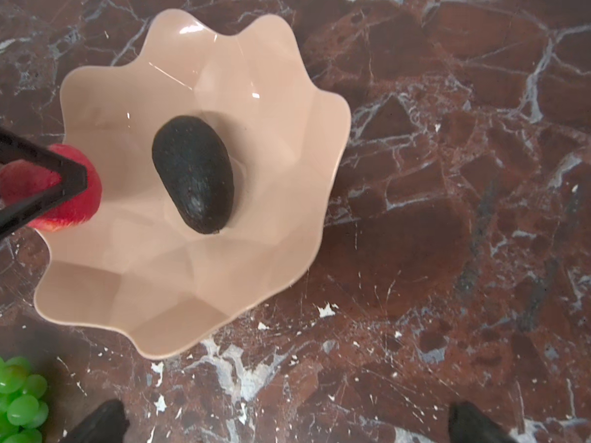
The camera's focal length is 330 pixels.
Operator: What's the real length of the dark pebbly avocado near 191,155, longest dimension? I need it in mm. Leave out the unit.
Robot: 87
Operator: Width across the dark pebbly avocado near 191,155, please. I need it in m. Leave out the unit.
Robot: 0.051
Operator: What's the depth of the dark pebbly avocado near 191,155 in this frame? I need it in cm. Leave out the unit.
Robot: 24.5
